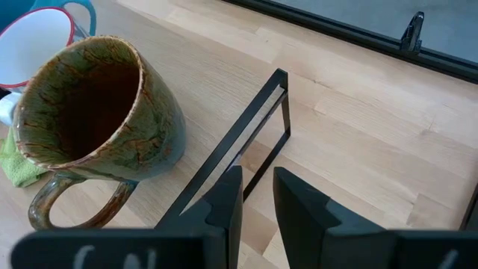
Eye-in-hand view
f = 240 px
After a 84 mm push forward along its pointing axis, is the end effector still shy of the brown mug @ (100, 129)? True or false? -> true
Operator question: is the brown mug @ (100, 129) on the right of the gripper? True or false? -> false
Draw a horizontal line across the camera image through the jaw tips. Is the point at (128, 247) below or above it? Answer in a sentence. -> The point at (128, 247) appears below the jaw tips in the camera image.
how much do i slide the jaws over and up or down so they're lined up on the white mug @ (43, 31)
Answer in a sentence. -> To point right at the white mug @ (43, 31), I need to shift 187 mm to the left and 66 mm up.
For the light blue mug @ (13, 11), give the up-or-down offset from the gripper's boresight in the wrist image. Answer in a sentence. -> The gripper's vertical error to the light blue mug @ (13, 11), expressed in its own frame, is 90 mm up.
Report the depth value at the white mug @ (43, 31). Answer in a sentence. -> In this image, the depth of the white mug @ (43, 31) is roughly 218 mm.
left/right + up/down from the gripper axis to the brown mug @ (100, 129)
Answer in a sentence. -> Move the gripper 140 mm to the left and 20 mm down.
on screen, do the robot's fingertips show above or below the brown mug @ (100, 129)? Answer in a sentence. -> In the photo, the robot's fingertips are below the brown mug @ (100, 129).
